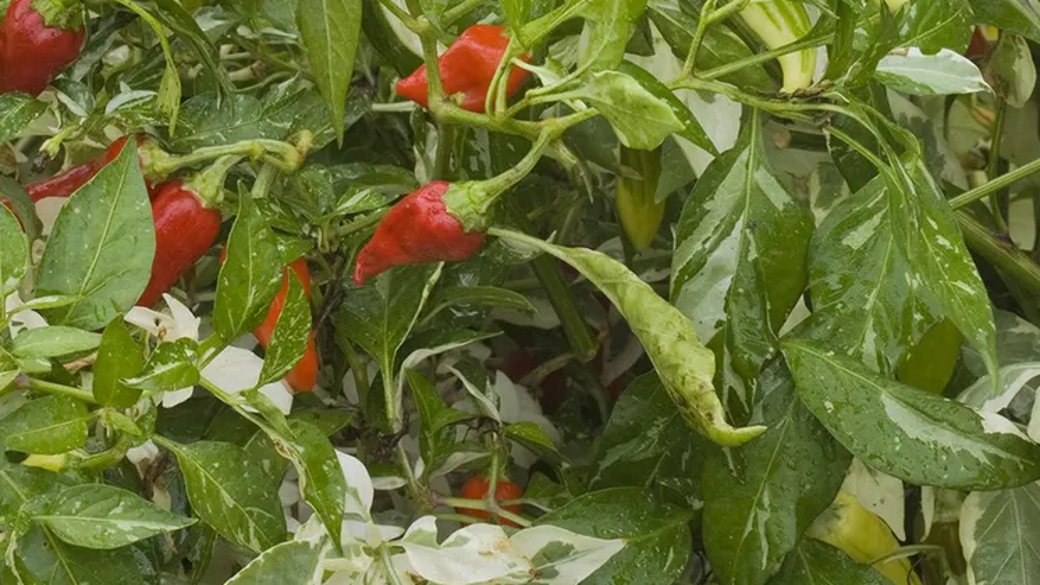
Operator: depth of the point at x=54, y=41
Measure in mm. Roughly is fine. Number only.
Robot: 701
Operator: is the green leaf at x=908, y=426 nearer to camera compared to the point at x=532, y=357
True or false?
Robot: True.
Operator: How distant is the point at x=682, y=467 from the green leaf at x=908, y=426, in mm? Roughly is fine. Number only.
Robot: 70
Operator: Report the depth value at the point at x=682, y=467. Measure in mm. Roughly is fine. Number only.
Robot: 714
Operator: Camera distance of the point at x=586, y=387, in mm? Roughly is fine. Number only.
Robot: 805
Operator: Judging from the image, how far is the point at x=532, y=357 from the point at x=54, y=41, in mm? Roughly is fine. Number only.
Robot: 185
